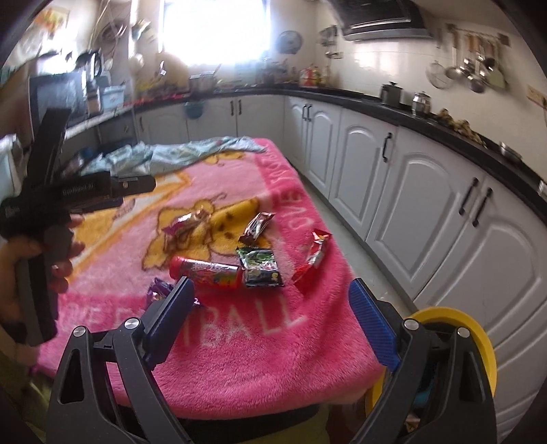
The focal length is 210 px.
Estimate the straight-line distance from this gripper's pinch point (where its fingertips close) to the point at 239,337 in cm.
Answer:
11.8

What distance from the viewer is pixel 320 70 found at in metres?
1.653

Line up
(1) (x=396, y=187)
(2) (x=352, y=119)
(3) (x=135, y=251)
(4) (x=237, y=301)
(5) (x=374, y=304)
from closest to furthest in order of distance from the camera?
(5) (x=374, y=304)
(4) (x=237, y=301)
(3) (x=135, y=251)
(1) (x=396, y=187)
(2) (x=352, y=119)

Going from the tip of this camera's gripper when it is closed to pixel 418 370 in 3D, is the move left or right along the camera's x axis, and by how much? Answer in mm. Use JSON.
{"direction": "right", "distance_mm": 48}

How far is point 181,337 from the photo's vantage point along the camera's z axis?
19.4 cm

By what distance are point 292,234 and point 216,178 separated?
26.1 cm

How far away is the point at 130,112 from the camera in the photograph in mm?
1199

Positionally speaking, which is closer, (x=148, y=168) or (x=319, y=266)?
(x=319, y=266)

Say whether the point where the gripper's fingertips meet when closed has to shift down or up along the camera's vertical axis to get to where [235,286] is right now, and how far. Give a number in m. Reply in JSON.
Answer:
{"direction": "down", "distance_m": 0.035}

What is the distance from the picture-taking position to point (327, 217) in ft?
4.272

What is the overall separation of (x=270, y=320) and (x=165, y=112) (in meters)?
1.734

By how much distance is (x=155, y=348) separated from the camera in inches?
2.55

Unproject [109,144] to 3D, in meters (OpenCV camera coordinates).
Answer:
(-1.305, -0.648, 1.225)

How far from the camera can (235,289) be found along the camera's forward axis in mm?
251

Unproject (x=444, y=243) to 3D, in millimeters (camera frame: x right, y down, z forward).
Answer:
(583, 62, 529)

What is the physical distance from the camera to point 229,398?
14.5cm

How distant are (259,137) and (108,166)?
54.94 inches

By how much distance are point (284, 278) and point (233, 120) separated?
163.8cm

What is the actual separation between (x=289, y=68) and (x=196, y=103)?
113.5 centimetres

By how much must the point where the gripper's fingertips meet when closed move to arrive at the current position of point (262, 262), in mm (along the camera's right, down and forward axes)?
(-13, 13, 138)

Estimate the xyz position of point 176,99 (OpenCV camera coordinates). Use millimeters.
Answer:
(-752, -990, 1321)

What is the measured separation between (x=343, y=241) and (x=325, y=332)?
997 mm

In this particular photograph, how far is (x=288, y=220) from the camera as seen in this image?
0.364 meters

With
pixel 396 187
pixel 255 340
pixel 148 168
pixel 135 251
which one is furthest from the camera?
pixel 396 187

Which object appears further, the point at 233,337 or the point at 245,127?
the point at 245,127

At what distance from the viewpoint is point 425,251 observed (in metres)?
0.622
